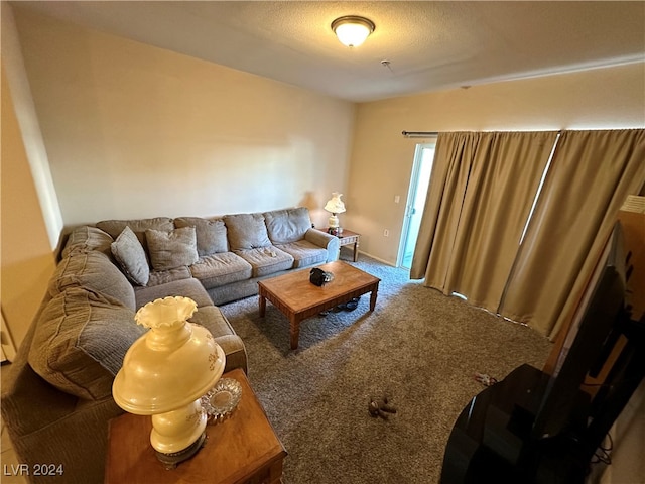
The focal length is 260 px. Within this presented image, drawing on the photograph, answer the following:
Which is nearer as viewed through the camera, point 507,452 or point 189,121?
point 507,452

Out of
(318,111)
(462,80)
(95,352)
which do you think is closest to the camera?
(95,352)

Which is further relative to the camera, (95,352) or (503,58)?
(503,58)

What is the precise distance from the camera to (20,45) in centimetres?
203

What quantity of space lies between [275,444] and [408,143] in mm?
3733

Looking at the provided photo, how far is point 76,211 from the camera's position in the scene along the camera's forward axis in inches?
99.1

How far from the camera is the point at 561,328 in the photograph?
2.34 metres

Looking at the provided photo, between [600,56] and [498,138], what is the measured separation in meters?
0.88

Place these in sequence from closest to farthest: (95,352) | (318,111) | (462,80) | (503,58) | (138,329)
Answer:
(95,352) < (138,329) < (503,58) < (462,80) < (318,111)

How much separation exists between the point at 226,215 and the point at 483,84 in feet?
11.1

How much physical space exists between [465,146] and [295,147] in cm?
223

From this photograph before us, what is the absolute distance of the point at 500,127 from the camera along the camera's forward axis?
283cm

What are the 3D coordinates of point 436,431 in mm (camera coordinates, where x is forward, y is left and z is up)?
(1675, -732, -1209)

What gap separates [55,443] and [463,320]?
10.4ft

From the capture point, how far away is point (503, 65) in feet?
7.52

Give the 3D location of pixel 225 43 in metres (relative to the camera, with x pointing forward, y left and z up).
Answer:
(2.31, 0.86, 1.75)

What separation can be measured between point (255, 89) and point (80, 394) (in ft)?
11.1

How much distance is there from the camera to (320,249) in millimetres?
3549

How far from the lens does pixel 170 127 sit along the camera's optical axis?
284 cm

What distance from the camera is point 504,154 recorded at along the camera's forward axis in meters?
2.76

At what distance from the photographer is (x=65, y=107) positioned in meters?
2.29

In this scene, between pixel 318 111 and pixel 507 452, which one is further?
pixel 318 111

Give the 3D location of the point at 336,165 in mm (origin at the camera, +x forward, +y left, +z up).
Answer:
(4422, -230, 1285)
